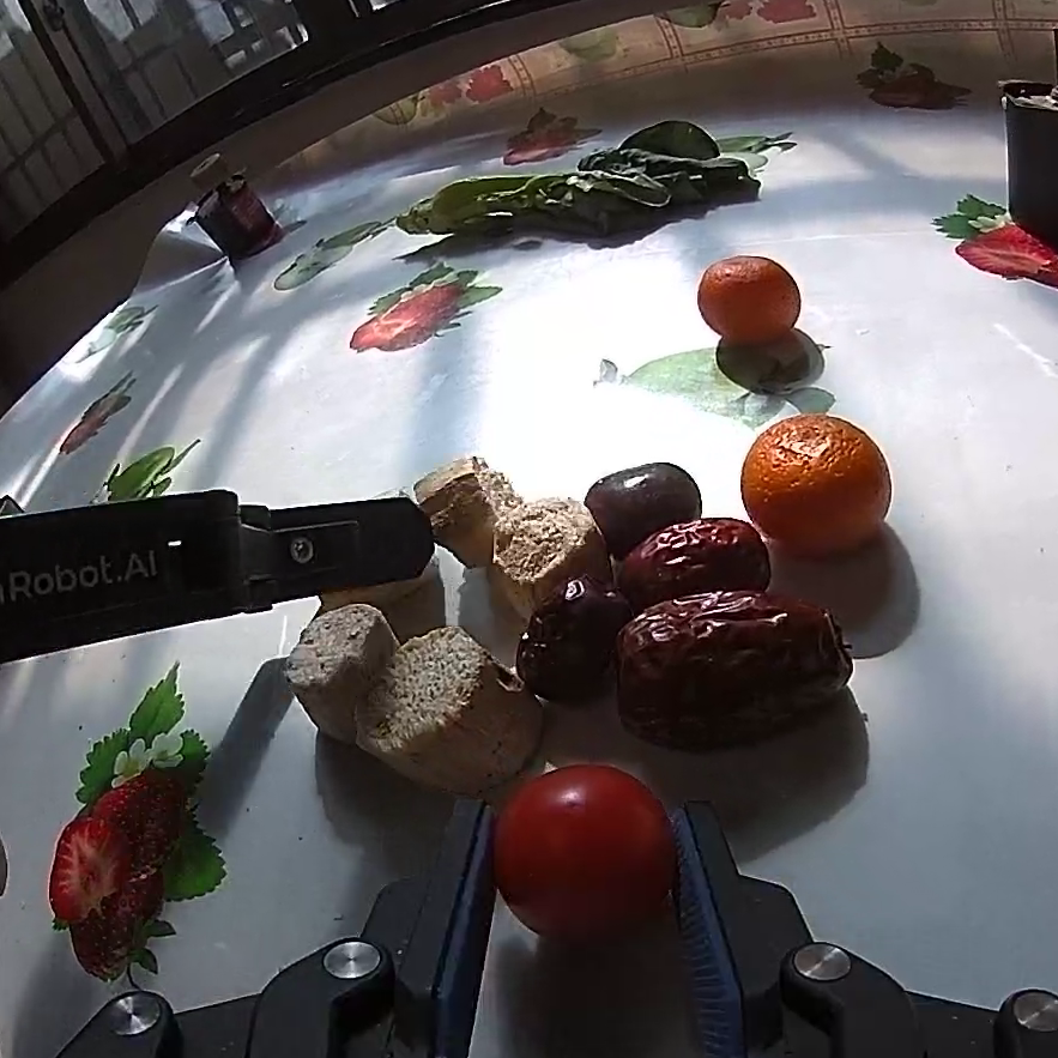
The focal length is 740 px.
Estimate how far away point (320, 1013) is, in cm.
6.6
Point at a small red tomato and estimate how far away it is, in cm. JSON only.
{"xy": [584, 866], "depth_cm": 10.1}
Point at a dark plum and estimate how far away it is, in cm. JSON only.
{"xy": [645, 503], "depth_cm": 15.5}
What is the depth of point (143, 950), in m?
0.14
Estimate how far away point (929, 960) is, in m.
0.10
